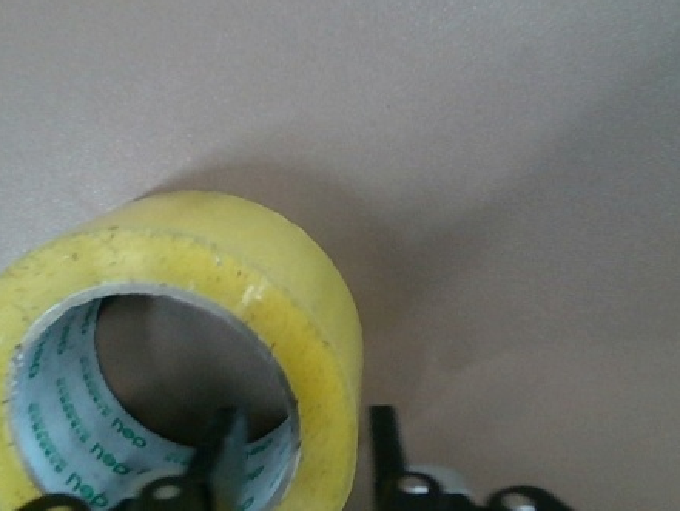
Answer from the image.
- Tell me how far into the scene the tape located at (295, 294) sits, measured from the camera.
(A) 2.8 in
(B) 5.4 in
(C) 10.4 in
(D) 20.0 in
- (B) 5.4 in
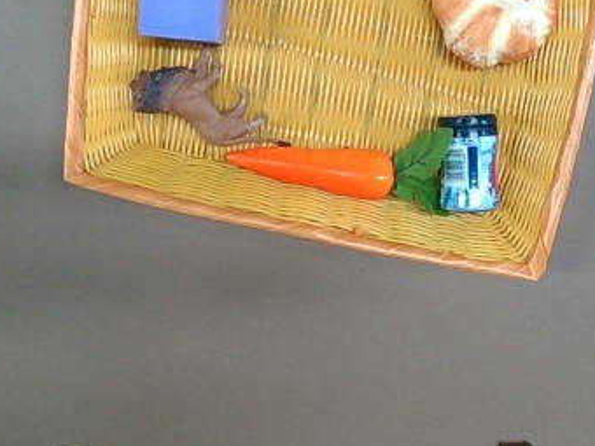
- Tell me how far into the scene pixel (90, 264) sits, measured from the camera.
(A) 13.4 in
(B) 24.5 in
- (B) 24.5 in
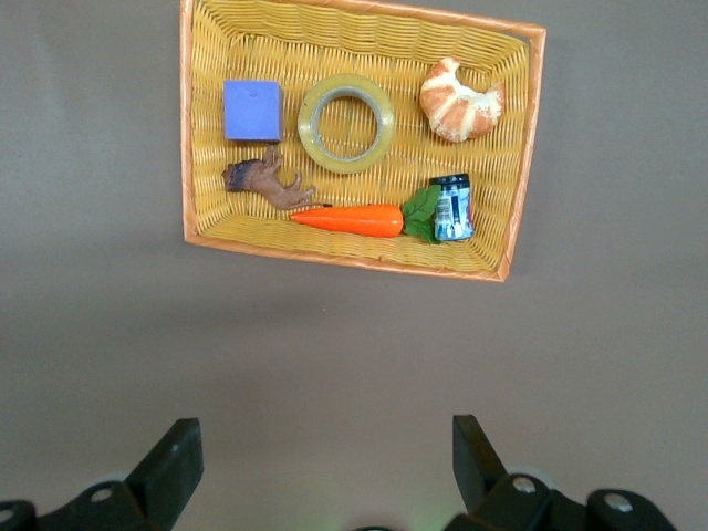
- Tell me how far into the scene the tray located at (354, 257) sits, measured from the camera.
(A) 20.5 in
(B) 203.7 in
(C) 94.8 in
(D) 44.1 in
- (A) 20.5 in
